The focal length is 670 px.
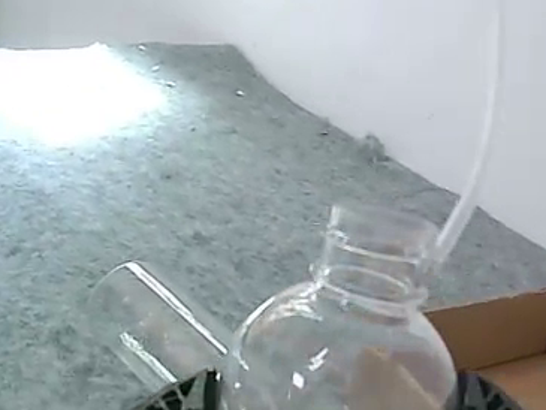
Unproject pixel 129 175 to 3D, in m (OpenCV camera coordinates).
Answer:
(-0.102, -0.020, 0.488)

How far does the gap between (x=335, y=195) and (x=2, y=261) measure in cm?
25.4

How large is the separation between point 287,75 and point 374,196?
0.757 feet

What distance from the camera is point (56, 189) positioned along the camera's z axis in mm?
449

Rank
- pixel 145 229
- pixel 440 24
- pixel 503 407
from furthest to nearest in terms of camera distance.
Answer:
pixel 440 24 → pixel 145 229 → pixel 503 407

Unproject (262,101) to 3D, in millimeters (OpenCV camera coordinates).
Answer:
(-10, -105, 695)

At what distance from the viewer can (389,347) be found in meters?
0.116

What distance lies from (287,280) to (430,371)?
28.8 centimetres

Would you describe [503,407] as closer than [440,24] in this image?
Yes

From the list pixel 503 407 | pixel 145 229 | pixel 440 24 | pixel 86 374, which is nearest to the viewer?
pixel 503 407

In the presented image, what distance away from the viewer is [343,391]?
0.115m

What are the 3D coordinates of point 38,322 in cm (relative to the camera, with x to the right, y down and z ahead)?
(-11.4, 5.7, 33.0)

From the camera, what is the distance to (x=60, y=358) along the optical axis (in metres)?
0.311

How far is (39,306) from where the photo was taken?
0.341 meters

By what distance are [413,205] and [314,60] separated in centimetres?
21.8

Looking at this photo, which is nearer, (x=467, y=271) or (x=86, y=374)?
(x=86, y=374)

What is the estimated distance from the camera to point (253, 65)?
759 mm

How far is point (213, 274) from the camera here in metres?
0.396

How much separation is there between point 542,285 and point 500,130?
0.137 m

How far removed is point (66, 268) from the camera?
0.373 meters

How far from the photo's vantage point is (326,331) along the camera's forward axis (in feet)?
0.386

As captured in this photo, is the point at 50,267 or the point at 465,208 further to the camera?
the point at 465,208

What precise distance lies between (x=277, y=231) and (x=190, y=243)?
6.6 cm
